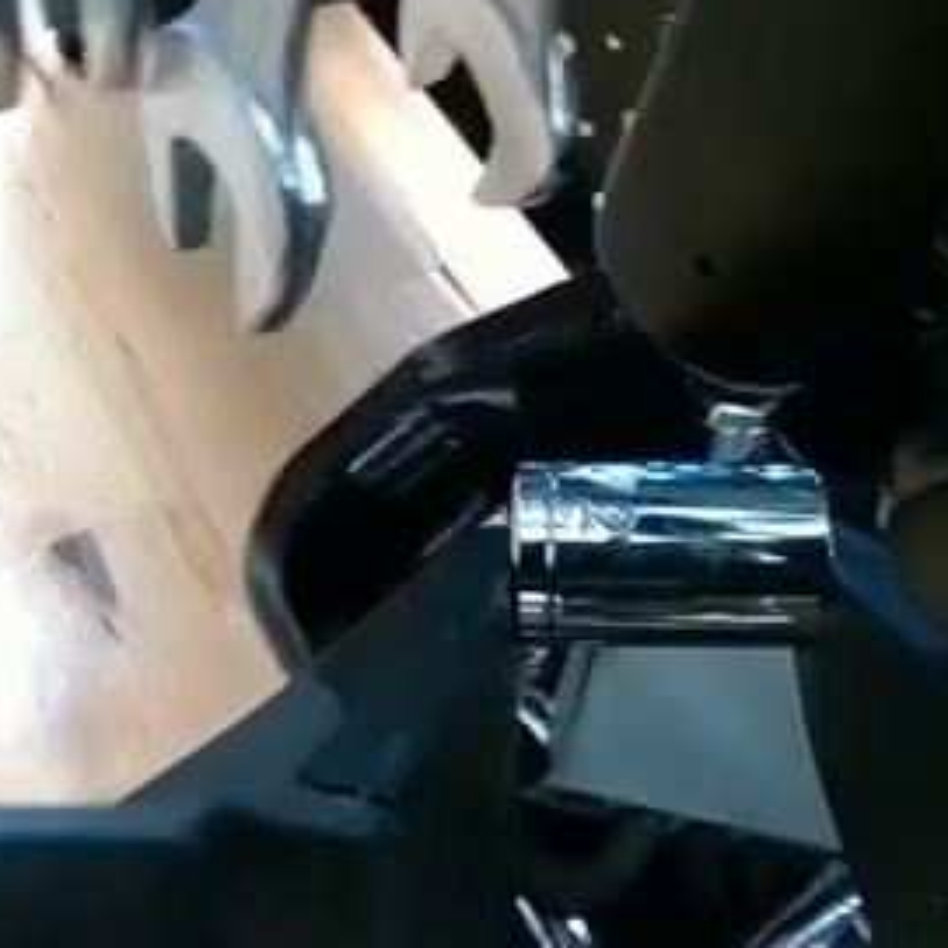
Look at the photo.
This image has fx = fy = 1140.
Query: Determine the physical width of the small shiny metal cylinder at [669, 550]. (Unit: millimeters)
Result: 16 mm.
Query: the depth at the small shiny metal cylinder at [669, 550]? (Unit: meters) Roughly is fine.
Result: 0.10 m.
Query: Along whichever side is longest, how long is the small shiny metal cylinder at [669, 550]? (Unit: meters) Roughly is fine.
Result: 0.03 m.
